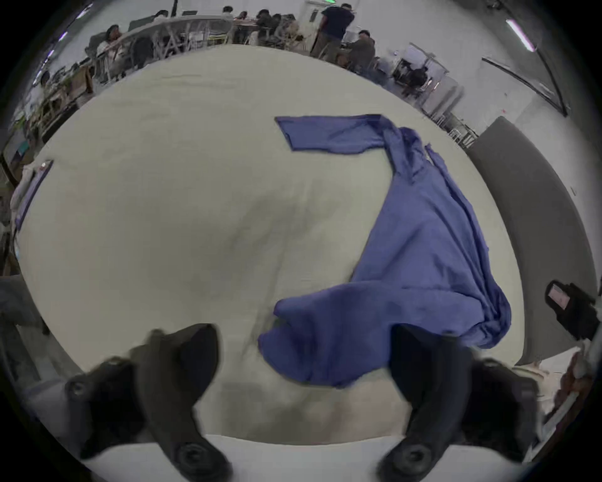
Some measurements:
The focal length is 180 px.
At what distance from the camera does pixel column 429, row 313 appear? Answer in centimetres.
15.4 cm.
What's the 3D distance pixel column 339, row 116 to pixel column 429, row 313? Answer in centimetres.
36.5 cm.
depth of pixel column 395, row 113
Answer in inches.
19.3 in.
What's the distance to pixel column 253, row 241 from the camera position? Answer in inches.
5.8 in.
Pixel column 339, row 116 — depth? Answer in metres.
0.297 m.
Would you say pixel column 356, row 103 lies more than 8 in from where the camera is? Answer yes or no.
Yes.
